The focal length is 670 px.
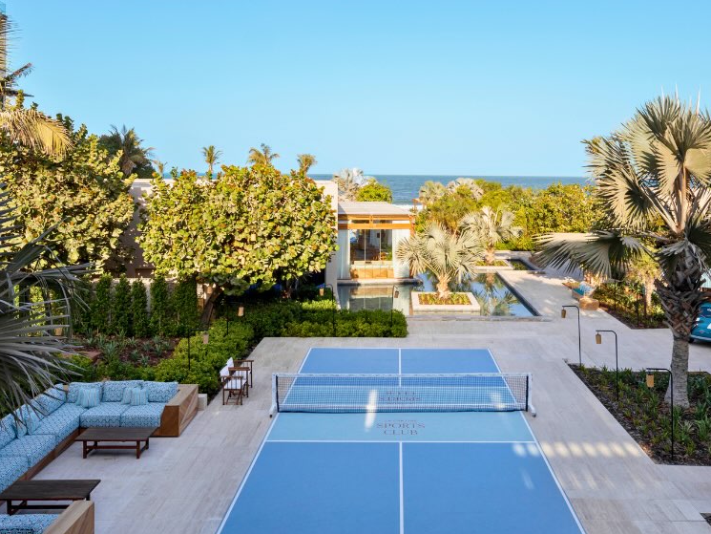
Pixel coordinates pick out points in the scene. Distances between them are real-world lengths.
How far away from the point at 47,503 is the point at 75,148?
14776 mm

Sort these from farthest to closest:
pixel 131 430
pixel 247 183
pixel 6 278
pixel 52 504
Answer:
pixel 247 183, pixel 131 430, pixel 52 504, pixel 6 278

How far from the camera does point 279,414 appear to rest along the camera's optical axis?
45.0 feet

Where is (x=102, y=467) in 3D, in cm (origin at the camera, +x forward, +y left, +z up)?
(1110, 406, -323)

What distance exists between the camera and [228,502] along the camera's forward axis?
9.72 meters

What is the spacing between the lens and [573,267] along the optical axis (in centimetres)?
1324

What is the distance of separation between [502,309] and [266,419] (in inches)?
537

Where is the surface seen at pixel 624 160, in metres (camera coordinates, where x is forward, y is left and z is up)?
(12.89, -5.32, 2.09)

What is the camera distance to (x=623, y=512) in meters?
9.02

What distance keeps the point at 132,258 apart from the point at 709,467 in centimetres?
1957

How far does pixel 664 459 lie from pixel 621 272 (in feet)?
11.6

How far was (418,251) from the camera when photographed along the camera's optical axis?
2530 centimetres

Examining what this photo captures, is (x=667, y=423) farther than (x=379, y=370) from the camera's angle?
No

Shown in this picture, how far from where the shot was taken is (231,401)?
14.4 metres

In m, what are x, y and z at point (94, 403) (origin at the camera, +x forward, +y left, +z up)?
(12.75, 4.79, -2.53)

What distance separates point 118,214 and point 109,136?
30.6m

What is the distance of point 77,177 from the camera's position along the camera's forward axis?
21432 millimetres

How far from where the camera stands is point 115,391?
12993 mm

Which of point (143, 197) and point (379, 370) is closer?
point (379, 370)

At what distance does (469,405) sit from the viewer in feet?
45.2

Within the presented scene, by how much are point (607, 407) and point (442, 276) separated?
12114 mm

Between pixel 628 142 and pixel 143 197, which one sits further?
pixel 143 197

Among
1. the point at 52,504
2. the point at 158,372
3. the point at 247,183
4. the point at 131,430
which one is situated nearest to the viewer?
the point at 52,504
